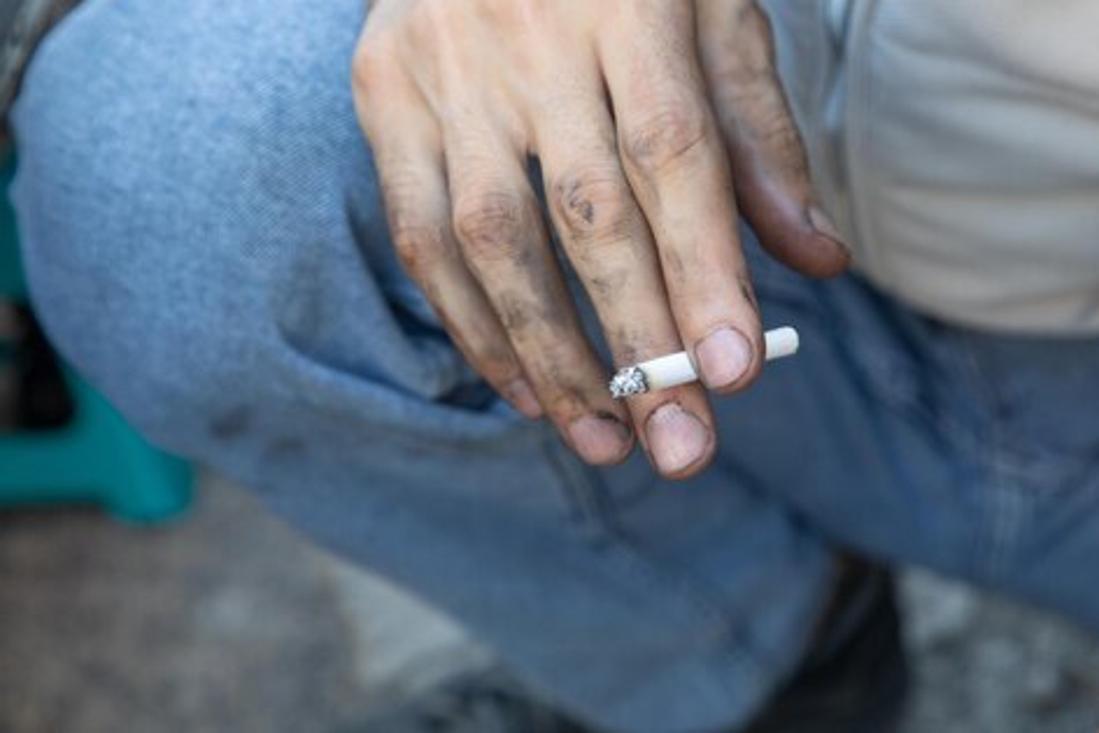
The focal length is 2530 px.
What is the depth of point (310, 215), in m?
0.66
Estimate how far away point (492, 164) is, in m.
0.63
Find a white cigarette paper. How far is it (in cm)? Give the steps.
Pixel: (685, 368)
Edges: (611, 387), (797, 338)
Size in pixels = sqrt((797 - 611)^2 + (387 - 338)^2) = 192 px
True size ≈ 4.6 cm
Distance = focal length * true size / size in pixels = 2530 * 4.6 / 192 = 60.6 cm
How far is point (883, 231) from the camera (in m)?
0.69
